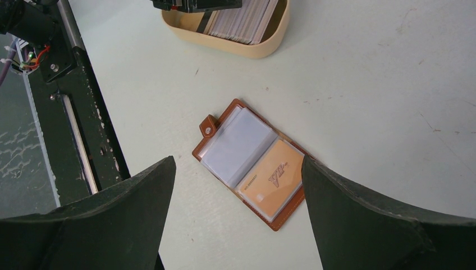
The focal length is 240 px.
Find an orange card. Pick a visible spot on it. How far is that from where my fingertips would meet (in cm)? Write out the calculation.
Where the fingertips would meet: at (237, 162), depth ≈ 14.9 cm
Orange card: at (271, 182), depth ≈ 31.2 cm
Forward = object depth − fingertip depth = 31.2 − 14.9 = 16.3 cm
Right of the fingertips ≈ 4.3 cm
Down from the fingertips ≈ 4.4 cm
Straight-line distance = √(forward² + right² + down²) = √(16.3² + 4.3² + 4.4²) = 17.4 cm
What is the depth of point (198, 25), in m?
0.380
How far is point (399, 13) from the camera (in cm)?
32.0
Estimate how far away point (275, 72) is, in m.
0.347
